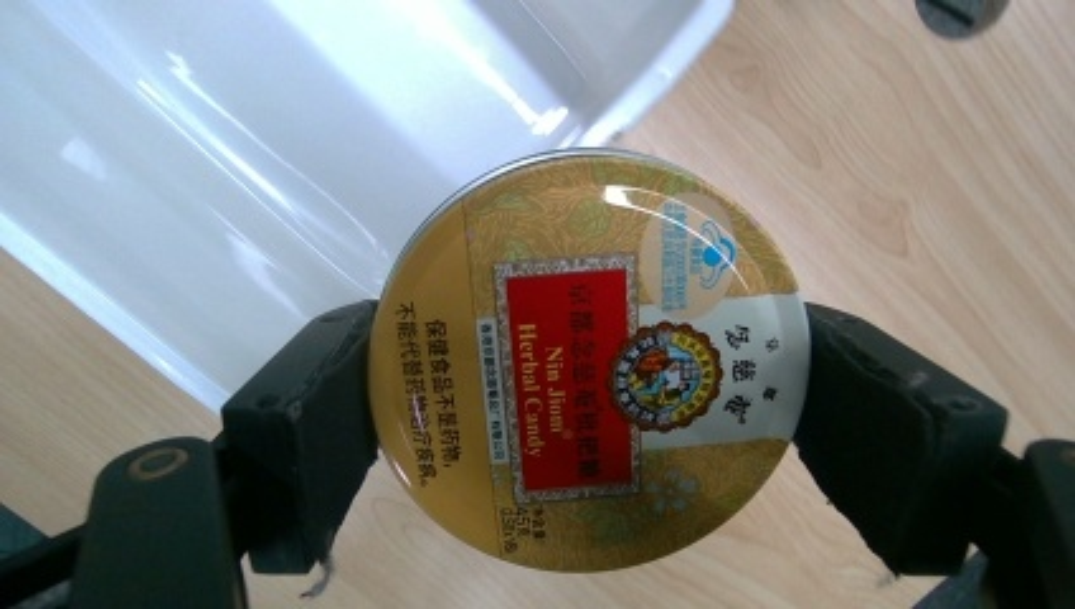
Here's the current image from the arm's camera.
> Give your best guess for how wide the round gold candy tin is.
The span of the round gold candy tin from edge to edge is 66 mm.
